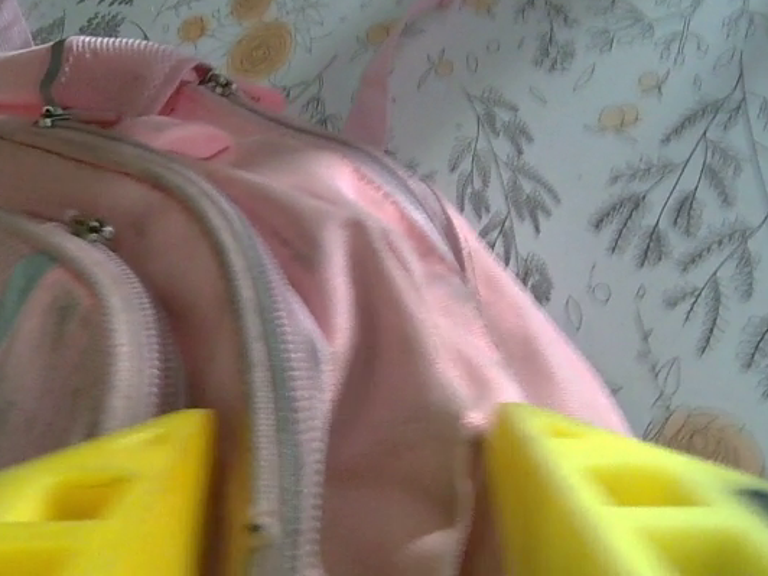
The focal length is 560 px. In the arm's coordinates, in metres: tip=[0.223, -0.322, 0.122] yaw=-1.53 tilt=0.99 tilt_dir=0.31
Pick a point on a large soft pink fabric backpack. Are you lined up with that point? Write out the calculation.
Large soft pink fabric backpack: pixel (311, 318)
Going straight down, the gripper lands at: (353, 436)
Gap right in the picture: about -0.006 m
Gap up in the picture: about 0.020 m
Picture right, in the arm's axes = (cos(yaw), sin(yaw)) = (cos(-1.53), sin(-1.53)) = (0.041, -0.999)
Picture up, in the arm's axes = (-sin(yaw), cos(yaw)) = (0.999, 0.041)
Move = gap right * picture right + gap up * picture up = -0.006 * (0.041, -0.999) + 0.020 * (0.999, 0.041) = (0.020, 0.007) m
Target = tip + move = (0.223, -0.322) + (0.020, 0.007) = (0.243, -0.315) m
Length of the move = sqrt(0.020^2 + 0.007^2) = 0.021 m
Lined up (within 0.02 m)? 0.021 >= 0.02, so no
